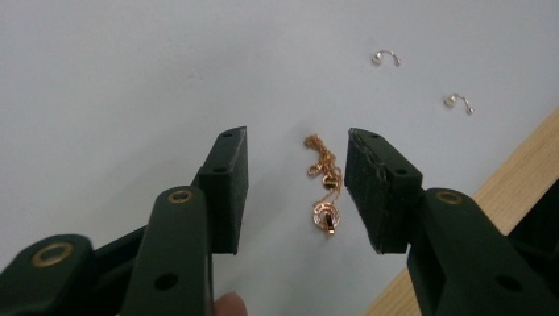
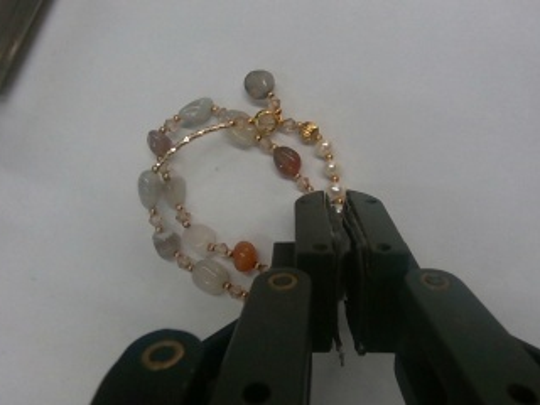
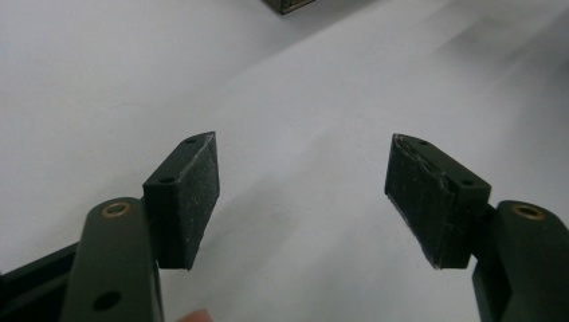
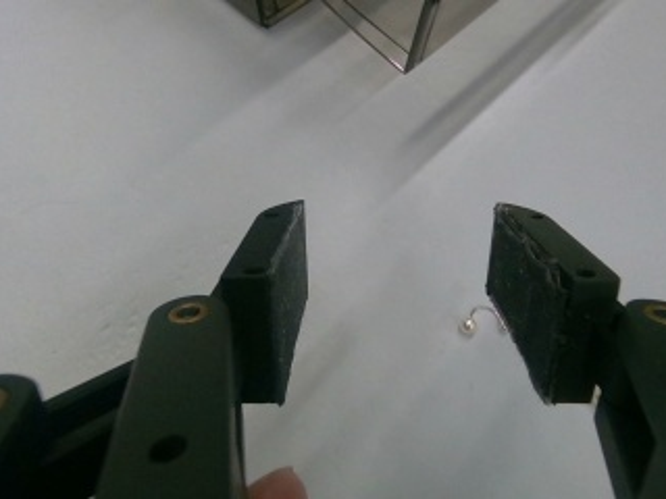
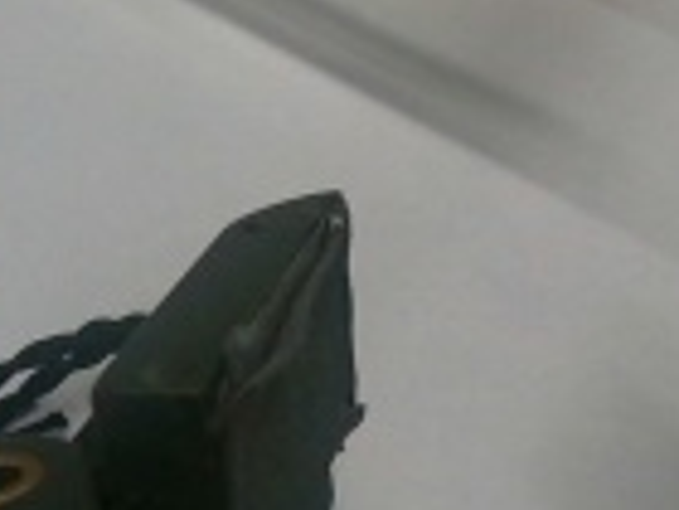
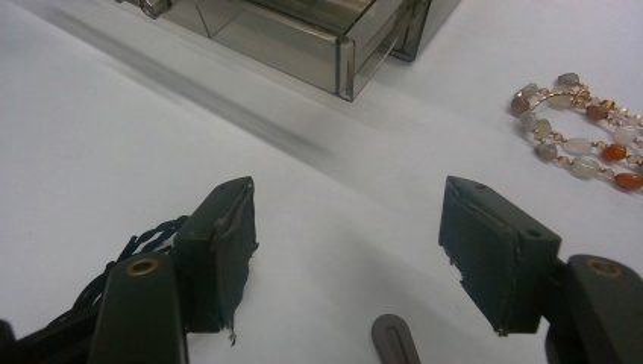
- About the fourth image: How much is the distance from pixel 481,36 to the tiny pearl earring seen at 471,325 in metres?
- 0.131 metres
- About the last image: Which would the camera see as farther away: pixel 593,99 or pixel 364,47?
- Pixel 593,99
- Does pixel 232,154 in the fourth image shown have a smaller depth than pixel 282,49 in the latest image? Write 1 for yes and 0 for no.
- 0
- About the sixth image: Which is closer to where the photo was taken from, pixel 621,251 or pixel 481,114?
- Pixel 621,251
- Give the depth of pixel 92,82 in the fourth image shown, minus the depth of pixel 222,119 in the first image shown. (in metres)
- 0.046 metres
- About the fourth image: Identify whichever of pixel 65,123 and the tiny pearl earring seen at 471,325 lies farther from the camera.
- Pixel 65,123
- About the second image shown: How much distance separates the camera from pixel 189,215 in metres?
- 0.119 metres
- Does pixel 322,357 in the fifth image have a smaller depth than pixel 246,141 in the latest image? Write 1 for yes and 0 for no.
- 1
